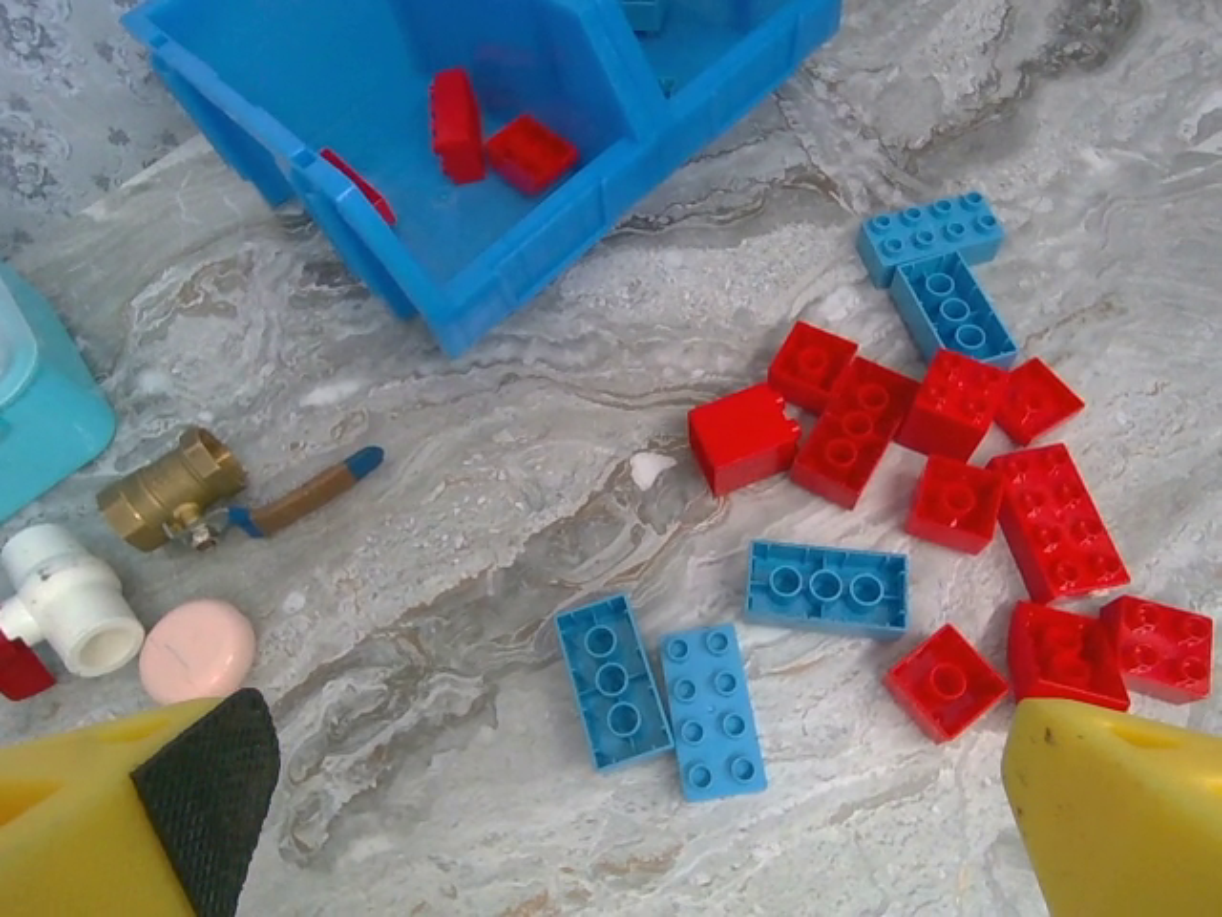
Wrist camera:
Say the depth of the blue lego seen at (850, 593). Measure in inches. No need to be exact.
12

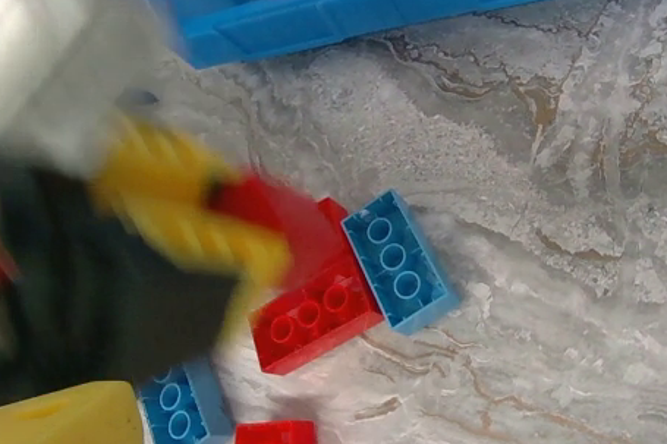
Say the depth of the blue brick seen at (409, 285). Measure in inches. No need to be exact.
11

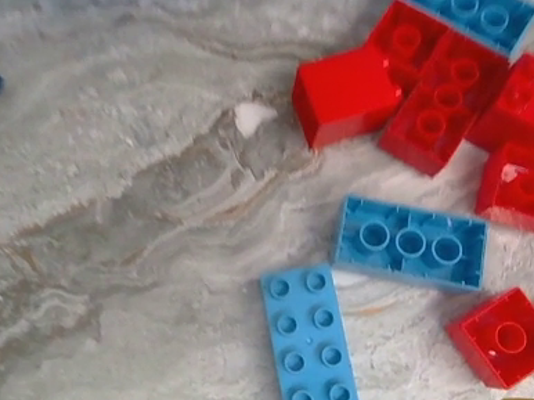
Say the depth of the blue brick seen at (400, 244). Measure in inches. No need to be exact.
10

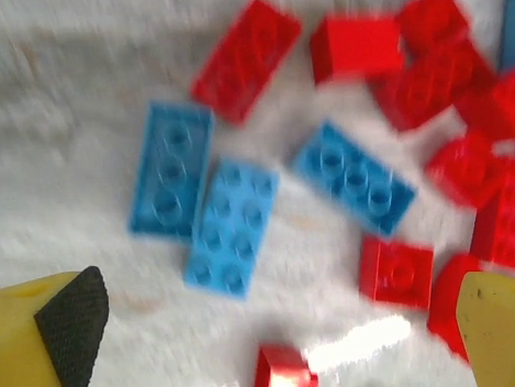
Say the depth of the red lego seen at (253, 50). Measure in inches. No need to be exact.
9

